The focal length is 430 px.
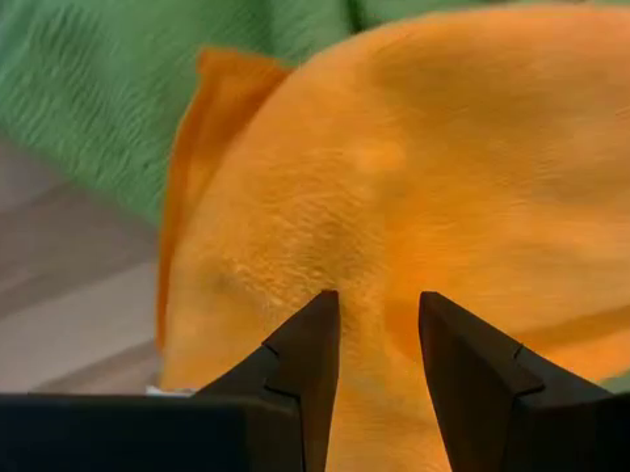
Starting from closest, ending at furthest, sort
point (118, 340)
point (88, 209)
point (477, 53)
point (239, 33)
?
1. point (477, 53)
2. point (239, 33)
3. point (88, 209)
4. point (118, 340)

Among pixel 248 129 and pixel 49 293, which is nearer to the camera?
pixel 248 129

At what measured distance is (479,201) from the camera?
0.111 meters

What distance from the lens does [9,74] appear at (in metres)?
0.114

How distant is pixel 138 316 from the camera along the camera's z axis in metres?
0.176

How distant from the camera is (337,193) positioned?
0.314ft

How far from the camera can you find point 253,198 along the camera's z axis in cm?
9.9

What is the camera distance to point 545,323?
0.445 feet

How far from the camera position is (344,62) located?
0.093m

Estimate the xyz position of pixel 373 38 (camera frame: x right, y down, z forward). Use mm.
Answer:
(13, -43, 92)

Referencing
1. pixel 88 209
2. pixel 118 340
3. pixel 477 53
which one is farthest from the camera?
pixel 118 340

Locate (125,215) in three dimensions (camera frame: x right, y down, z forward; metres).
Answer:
(-0.067, -0.007, 0.156)

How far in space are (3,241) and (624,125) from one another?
0.643 ft

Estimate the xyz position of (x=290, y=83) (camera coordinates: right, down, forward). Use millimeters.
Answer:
(-5, -34, 96)

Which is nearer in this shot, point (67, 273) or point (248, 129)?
point (248, 129)

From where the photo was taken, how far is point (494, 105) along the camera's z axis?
3.90 inches

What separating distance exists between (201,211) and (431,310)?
61mm

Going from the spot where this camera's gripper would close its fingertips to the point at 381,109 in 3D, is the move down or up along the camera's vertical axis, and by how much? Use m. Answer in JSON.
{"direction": "up", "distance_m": 0.049}

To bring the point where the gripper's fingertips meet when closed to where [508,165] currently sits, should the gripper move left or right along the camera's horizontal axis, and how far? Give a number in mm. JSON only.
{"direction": "right", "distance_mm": 32}

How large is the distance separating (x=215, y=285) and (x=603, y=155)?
0.105 metres

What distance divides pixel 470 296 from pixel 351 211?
52 millimetres

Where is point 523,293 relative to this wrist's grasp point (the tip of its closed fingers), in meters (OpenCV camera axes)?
(0.045, -0.003, 0.016)

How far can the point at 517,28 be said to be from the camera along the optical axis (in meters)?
0.092

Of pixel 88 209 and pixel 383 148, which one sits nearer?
pixel 383 148

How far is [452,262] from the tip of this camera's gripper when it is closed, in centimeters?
2.6

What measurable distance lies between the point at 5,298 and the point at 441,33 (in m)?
0.173

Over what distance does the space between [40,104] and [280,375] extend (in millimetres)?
103
